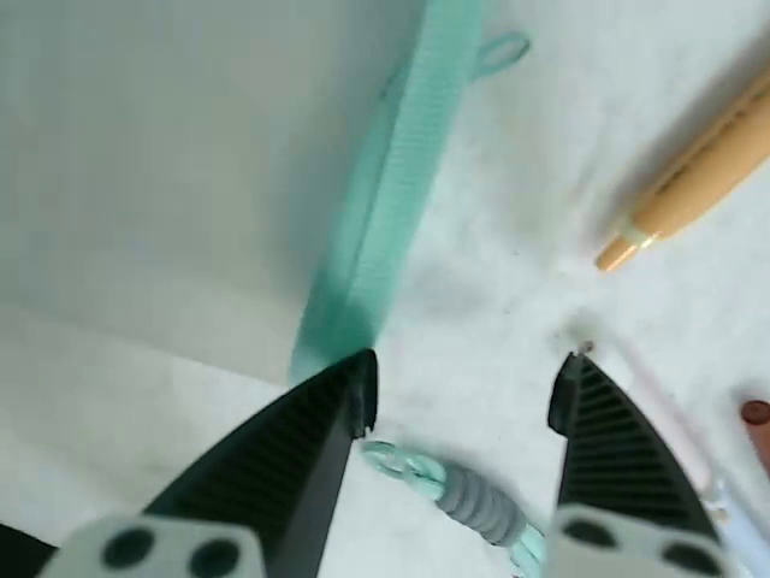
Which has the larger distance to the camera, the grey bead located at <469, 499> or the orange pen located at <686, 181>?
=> The grey bead.
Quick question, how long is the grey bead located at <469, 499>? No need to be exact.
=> 3 centimetres.
